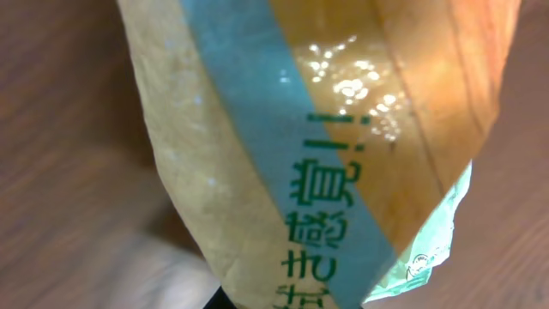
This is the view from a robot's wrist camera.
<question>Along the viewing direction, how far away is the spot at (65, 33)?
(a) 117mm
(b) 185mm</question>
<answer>(a) 117mm</answer>
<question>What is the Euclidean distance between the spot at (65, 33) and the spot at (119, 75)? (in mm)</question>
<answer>26mm</answer>
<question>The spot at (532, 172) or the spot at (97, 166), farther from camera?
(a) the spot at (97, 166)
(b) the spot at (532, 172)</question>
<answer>(b) the spot at (532, 172)</answer>
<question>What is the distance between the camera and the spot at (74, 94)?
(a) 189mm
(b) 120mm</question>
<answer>(b) 120mm</answer>
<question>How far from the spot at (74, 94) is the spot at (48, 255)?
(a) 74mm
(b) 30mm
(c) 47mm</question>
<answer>(a) 74mm</answer>
